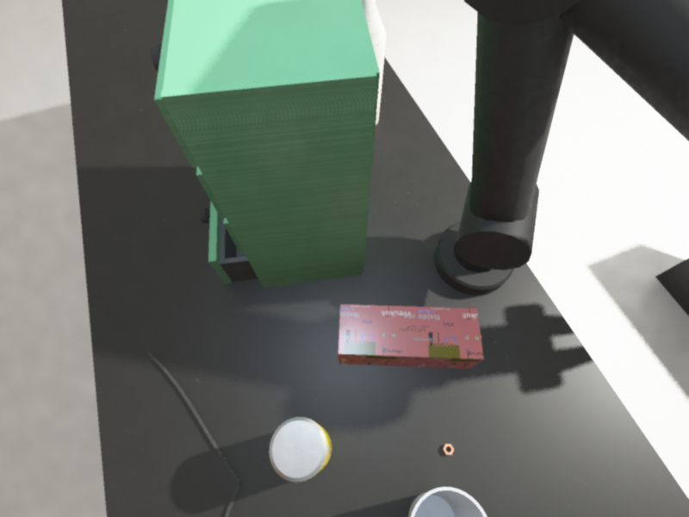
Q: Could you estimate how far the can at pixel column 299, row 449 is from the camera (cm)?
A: Somewhere near 42.2 cm.
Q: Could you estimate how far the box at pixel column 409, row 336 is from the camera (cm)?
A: Somewhere near 53.3 cm.
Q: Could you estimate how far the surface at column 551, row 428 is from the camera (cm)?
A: Somewhere near 54.0 cm.
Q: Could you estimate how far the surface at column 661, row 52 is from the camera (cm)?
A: Somewhere near 25.7 cm.
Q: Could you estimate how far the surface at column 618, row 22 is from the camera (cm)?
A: Somewhere near 25.4 cm.
